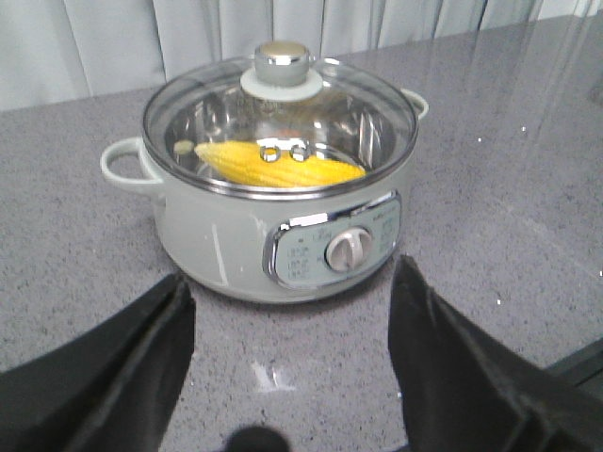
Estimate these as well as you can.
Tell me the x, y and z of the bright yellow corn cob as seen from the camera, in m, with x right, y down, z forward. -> -0.061, -0.042, 0.436
